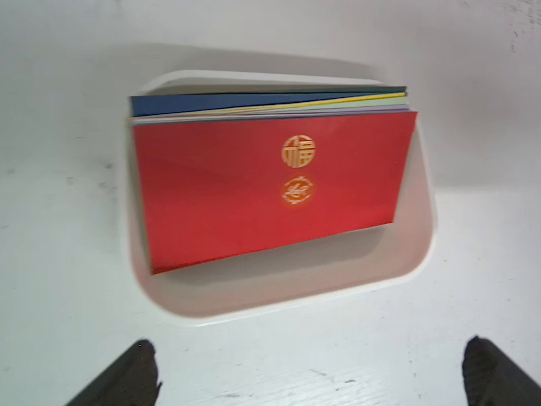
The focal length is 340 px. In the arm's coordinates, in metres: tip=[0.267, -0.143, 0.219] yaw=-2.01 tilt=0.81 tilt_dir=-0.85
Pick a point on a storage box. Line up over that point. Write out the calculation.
Storage box: at (419, 233)
Going straight down, the gripper lands at: (222, 292)
Error right in the image ≈ 0.165 m
Error up in the image ≈ 0.046 m
Image right, in the arm's axes = (cos(yaw), sin(yaw)) = (cos(-2.01), sin(-2.01)) = (-0.425, -0.905)
Image up, in the arm's axes = (-sin(yaw), cos(yaw)) = (0.905, -0.425)
Move = error right × image right + error up × image up = 0.165 × (-0.425, -0.905) + 0.046 × (0.905, -0.425) = (-0.028, -0.169) m
Goal = tip + move = (0.267, -0.143) + (-0.028, -0.169) = (0.239, -0.312) m
Distance to move = √((-0.028)² + (-0.169)²) = 0.171 m
Lined up before the move (within 0.02 m)? 0.171 ≥ 0.02, so no
